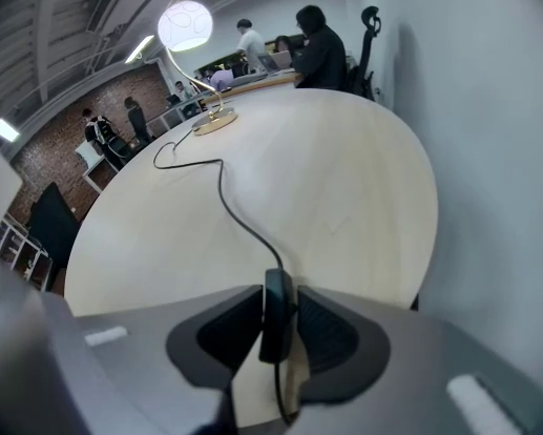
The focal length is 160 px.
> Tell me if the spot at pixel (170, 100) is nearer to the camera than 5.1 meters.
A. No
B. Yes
B. Yes
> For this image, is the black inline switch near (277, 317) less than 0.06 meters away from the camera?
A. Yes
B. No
B. No
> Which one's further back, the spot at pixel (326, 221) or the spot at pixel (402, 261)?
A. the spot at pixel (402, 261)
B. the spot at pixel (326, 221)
B. the spot at pixel (326, 221)
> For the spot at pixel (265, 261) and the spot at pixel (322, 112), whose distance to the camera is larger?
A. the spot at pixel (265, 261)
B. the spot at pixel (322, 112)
B. the spot at pixel (322, 112)
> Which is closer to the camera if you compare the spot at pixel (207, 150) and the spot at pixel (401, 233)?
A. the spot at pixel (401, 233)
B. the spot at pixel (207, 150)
A. the spot at pixel (401, 233)
